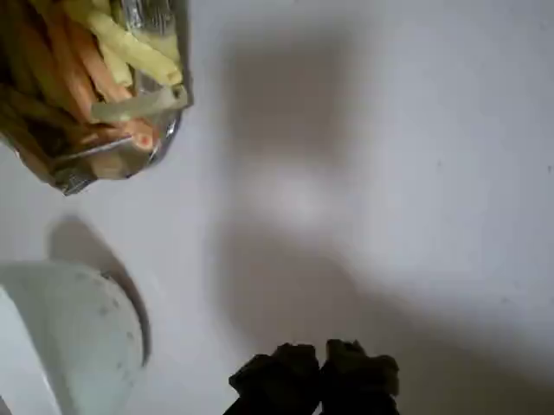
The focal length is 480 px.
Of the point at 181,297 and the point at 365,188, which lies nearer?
the point at 365,188

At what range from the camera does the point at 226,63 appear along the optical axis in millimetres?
153

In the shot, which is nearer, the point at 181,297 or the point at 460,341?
the point at 460,341

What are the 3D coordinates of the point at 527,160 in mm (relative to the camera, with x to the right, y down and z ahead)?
(54, -11, 107)

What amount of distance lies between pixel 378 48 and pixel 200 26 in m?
0.07

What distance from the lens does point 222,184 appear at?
167mm

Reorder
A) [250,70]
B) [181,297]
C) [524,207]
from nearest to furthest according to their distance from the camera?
[524,207] → [250,70] → [181,297]

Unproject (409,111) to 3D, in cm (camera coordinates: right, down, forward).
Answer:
(2.6, -2.5, 12.2)

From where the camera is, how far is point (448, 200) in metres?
0.12

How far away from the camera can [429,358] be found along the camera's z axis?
0.449 feet

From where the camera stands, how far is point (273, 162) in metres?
0.15

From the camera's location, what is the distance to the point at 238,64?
15.0 cm

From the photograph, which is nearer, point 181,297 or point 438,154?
point 438,154

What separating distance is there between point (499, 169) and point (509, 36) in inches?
1.36

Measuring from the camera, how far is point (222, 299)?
0.18 meters

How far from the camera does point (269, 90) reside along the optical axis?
0.479 feet

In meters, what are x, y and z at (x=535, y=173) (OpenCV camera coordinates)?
(0.056, -0.008, 0.107)

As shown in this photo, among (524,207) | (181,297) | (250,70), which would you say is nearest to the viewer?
(524,207)

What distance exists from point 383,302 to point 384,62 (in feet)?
0.23

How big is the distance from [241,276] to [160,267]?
5.0cm

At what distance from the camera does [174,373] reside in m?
0.22

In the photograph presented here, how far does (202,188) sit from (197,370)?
0.09 metres

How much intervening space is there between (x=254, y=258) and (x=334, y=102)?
0.208 feet
